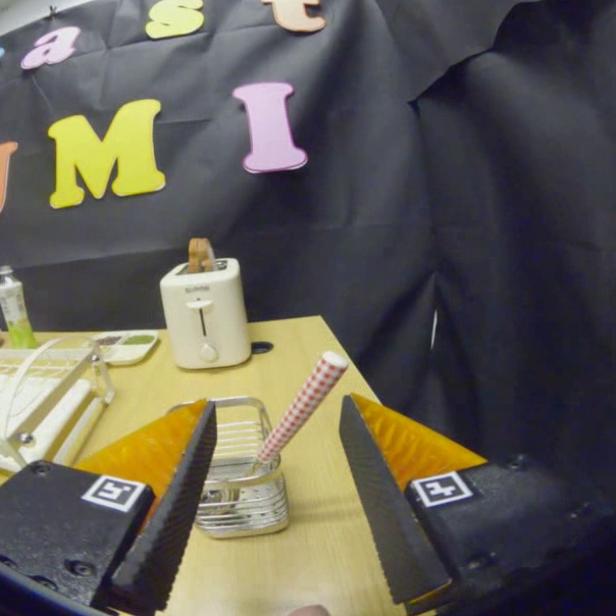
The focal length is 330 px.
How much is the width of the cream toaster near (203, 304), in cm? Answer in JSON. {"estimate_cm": 12.1}
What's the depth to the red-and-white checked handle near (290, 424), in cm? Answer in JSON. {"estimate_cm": 14.6}
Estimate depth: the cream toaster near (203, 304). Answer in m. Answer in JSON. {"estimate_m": 0.456}
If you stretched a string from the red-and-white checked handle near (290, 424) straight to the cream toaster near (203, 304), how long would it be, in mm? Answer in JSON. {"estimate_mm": 332}
